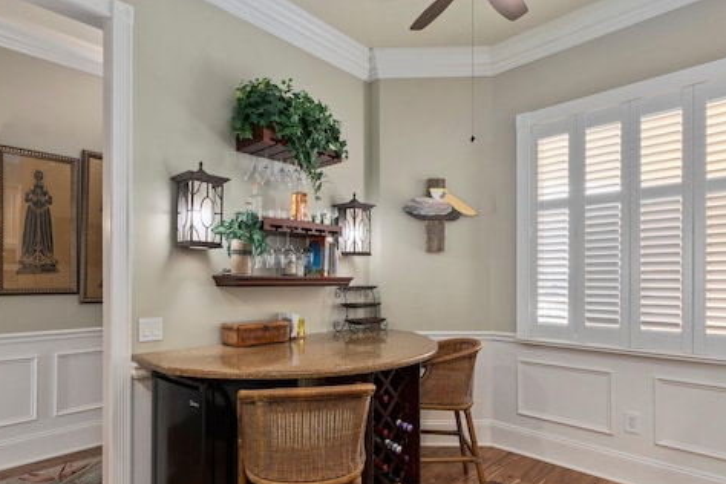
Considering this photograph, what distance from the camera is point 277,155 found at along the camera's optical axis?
306 cm

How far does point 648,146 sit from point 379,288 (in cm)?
207

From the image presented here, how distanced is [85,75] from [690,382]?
4791mm

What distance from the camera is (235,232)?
2.61m

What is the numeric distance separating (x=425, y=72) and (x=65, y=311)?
3384 mm

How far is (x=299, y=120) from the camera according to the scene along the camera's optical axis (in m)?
2.86

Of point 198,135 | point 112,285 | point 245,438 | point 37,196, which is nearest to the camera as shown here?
point 245,438

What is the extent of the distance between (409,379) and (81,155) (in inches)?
122

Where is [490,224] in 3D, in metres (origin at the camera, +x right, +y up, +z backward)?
(1.01, 0.13, -3.74)

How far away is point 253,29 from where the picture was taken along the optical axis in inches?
122

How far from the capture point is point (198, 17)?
9.19 feet

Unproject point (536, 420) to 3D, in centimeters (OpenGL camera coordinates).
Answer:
(130, -134, -341)

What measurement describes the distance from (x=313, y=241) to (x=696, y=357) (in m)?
2.45

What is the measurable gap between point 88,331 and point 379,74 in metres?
3.09

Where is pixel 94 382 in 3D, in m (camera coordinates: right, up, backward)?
(-2.14, -1.12, -3.55)

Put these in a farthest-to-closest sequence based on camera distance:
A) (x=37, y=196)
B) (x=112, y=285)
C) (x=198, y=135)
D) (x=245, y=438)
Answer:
(x=37, y=196)
(x=198, y=135)
(x=112, y=285)
(x=245, y=438)

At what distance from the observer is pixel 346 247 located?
3.45m

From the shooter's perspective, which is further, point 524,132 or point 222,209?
point 524,132

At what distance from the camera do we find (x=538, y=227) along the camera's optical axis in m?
3.48

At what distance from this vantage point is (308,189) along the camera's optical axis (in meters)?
3.41

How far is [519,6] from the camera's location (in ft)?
8.46

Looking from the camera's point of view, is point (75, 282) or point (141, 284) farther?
point (75, 282)

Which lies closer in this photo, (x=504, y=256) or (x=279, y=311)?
(x=279, y=311)
